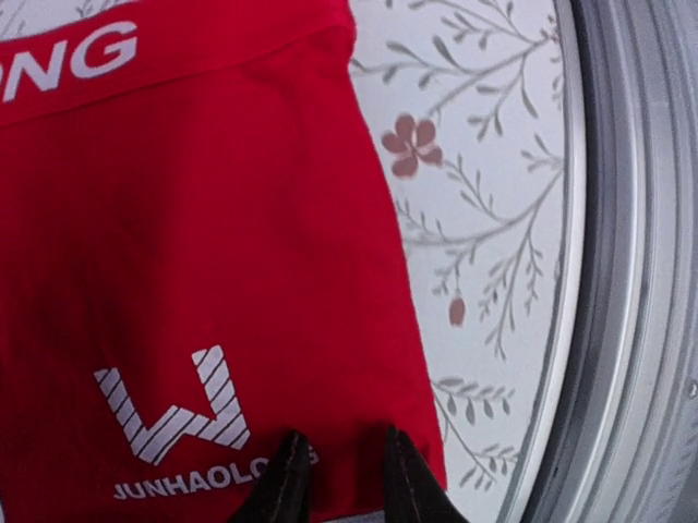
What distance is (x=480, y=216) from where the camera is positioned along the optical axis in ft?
0.34

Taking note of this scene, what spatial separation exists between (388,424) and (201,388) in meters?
0.05

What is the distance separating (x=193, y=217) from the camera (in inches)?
3.28

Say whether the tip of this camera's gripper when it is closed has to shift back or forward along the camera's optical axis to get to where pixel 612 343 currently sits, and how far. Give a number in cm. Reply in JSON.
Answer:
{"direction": "forward", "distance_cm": 2.8}

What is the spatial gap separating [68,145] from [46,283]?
37 mm

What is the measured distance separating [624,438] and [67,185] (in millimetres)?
229

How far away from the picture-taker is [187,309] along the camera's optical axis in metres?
0.08

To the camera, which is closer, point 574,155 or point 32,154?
point 32,154

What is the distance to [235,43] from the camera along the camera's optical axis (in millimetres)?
86

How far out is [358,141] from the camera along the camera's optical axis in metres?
0.09

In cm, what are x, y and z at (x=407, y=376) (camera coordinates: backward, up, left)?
(-9.4, -3.2, -1.6)

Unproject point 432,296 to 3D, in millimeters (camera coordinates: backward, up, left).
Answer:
(-102, -11, -24)

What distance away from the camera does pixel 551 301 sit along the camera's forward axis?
0.11 metres

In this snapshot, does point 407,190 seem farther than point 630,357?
No

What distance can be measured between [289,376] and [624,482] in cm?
17.8

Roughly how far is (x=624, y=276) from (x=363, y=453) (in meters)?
0.12

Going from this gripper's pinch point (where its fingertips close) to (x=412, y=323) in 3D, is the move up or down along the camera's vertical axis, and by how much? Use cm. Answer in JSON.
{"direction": "up", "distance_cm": 3.4}

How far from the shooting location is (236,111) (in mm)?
86

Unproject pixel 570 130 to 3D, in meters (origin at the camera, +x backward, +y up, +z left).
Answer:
(-0.112, 0.046, -0.081)

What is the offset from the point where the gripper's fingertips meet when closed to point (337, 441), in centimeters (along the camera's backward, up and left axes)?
(0.5, 0.3, 0.3)

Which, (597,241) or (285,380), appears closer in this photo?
(285,380)

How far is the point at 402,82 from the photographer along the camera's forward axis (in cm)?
10.0

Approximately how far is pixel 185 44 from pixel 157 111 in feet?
0.07

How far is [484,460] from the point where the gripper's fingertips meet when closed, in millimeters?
52

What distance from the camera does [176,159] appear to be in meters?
0.08
